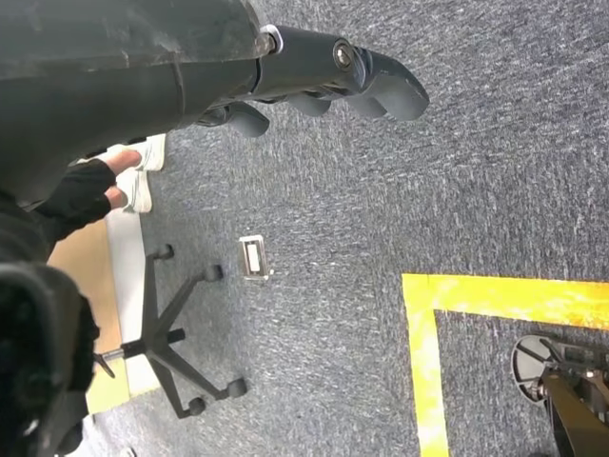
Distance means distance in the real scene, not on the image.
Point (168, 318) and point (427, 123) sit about eight hundred three millimetres from each other.
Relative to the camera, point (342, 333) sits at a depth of seven hundred sixty millimetres.
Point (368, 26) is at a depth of six hundred twenty-eight millimetres.
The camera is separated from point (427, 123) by five hundred eighty-five millimetres.
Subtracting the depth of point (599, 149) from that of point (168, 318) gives six hundred twelve millimetres.
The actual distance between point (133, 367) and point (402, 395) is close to nine hundred sixty millimetres.
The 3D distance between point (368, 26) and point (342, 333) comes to five hundred twenty-six millimetres.
